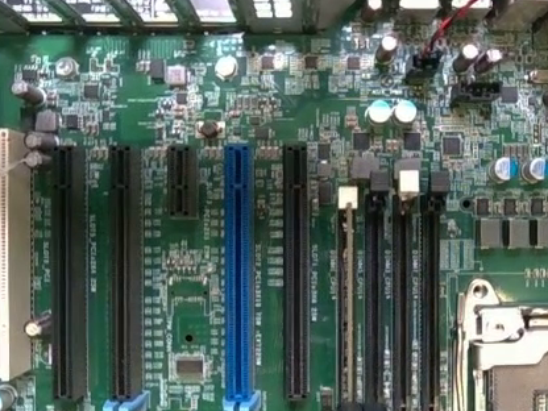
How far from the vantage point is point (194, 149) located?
0.637ft

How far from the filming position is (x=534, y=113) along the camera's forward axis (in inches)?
7.32

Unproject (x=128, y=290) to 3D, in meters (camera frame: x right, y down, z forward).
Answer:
(-0.053, 0.031, 0.194)

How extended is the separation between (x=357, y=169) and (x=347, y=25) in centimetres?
5.4

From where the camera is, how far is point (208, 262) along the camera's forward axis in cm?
19.3

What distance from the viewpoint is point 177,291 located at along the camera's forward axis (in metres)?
0.194

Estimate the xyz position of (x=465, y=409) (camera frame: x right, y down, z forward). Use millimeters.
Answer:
(70, 75, 181)

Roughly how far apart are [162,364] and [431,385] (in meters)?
0.099

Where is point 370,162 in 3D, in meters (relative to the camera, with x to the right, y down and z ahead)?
(0.036, -0.016, 0.189)

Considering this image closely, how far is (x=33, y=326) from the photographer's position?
18.8 centimetres

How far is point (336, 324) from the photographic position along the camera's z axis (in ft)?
0.616

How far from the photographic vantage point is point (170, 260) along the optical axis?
19.4 centimetres

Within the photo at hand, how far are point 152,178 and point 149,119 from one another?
22 millimetres

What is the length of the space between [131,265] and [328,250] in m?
0.072

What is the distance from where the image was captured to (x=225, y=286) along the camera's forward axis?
0.187 meters

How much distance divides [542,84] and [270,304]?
130 mm

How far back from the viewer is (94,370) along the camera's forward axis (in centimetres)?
19.4

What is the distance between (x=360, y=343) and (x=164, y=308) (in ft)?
0.240
